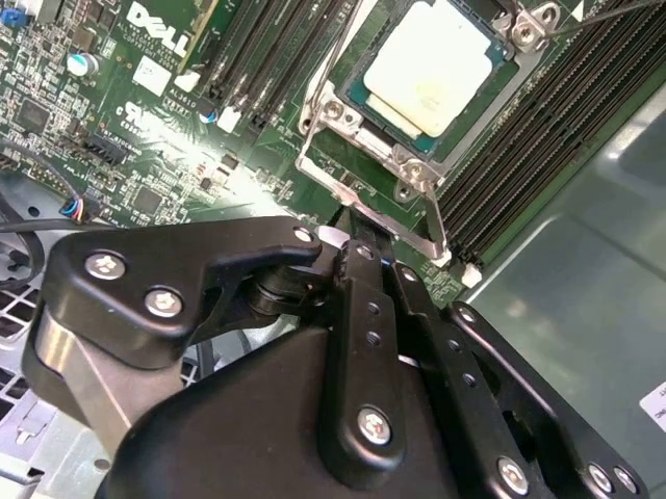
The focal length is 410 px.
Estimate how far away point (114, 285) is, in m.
0.068
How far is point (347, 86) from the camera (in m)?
0.178
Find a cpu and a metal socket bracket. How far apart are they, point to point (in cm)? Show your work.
Cpu: at (433, 66), depth ≈ 17.0 cm
Metal socket bracket: at (381, 149), depth ≈ 18.7 cm
Difference in the image plane ≈ 3.7 cm
Depth difference = 18.7 − 17.0 = 1.7 cm
Total distance = √(difference in the image plane² + depth difference²) = √(3.7² + 1.7²) = 4.1 cm
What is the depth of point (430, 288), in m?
0.226
